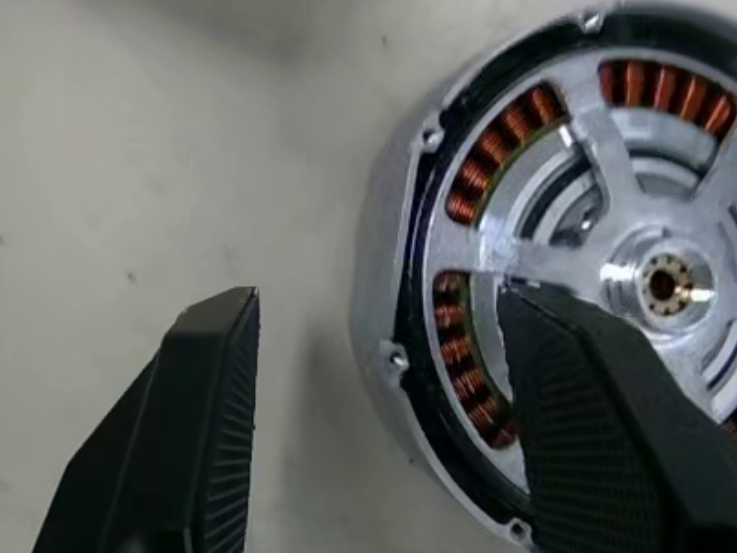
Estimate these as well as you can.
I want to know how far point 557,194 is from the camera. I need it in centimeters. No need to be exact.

13 centimeters

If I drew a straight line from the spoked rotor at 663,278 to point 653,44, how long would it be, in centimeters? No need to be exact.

4 centimeters

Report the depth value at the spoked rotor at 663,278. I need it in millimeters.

128 millimeters

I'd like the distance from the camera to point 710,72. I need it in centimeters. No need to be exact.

13 centimeters

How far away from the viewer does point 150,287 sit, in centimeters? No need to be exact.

12 centimeters

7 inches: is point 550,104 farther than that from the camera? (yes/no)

no

